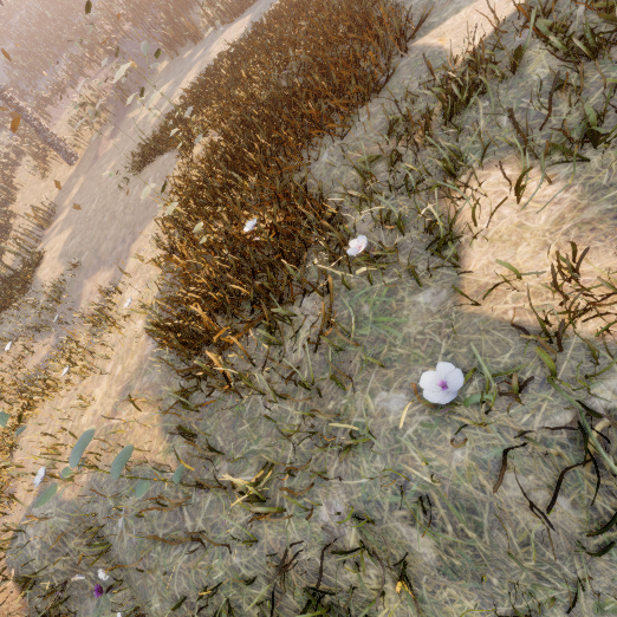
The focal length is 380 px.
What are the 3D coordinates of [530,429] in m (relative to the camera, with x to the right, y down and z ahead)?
(1.29, 0.71, 2.14)

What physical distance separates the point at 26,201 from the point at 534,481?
100ft

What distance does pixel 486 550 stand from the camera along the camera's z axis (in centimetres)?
242

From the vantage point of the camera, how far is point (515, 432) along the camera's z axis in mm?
2158

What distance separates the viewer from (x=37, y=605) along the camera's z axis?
5345mm

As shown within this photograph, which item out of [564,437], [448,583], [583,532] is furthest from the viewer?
[448,583]

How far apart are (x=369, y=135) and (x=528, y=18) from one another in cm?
191

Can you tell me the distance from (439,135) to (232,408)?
3.55 metres

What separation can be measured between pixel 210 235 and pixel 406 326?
151 inches

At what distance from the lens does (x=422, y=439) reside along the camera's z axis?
7.88 ft

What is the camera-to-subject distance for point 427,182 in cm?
376

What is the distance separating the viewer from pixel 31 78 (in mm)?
36258

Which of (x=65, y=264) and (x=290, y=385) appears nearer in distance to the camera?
(x=290, y=385)

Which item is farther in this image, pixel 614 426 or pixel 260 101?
pixel 260 101

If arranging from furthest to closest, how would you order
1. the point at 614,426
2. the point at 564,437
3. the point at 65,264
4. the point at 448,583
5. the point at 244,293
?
the point at 65,264
the point at 244,293
the point at 448,583
the point at 564,437
the point at 614,426

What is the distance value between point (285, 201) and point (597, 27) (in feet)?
10.9

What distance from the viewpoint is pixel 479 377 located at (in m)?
2.40

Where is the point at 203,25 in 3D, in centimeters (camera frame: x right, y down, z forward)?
(-482, -1306, 1827)

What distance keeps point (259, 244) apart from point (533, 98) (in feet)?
10.5

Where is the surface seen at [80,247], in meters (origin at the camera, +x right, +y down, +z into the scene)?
(-7.55, -1.99, 12.86)

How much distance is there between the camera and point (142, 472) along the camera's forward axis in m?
4.03

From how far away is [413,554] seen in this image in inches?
101

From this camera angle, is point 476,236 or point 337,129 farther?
point 337,129
